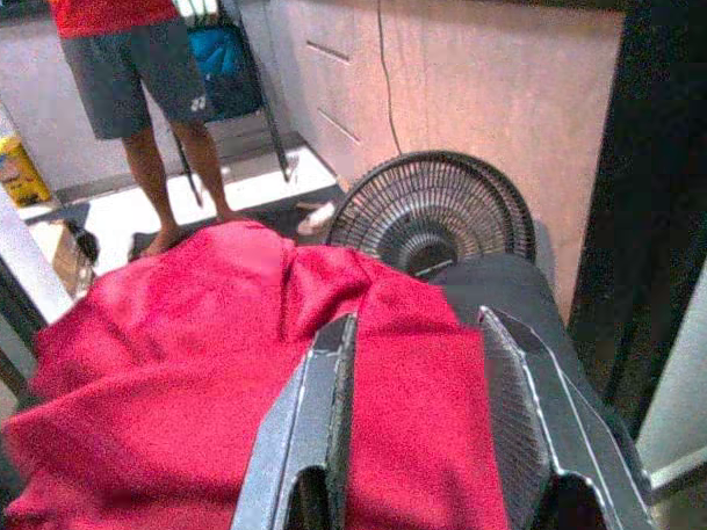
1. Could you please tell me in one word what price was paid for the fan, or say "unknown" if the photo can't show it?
Unknown
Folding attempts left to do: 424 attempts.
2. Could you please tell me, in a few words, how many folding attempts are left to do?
424 attempts
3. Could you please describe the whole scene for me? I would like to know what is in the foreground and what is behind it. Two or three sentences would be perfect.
A large red cloth is spread out in the foreground, with two gripper jaws reaching over it. Behind it, a round black fan stands by a light wood-coloured panel, and a barefoot person in a red top and dark shorts stands at the upper left. A yellow item is partly visible at the left edge.
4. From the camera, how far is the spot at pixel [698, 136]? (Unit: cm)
44.9 centimetres
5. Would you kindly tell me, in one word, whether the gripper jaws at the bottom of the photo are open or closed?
Open
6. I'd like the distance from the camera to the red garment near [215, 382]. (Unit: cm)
17.7 centimetres
